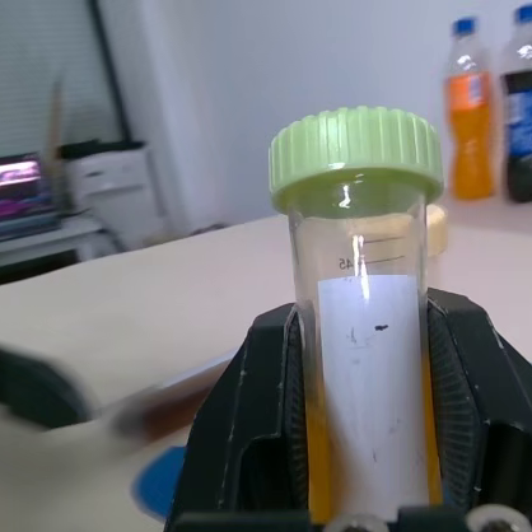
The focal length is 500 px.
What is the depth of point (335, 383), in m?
0.087
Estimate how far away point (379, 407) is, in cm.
8.5
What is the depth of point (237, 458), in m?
0.063
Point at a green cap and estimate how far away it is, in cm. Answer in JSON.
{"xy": [360, 139], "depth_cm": 8.0}
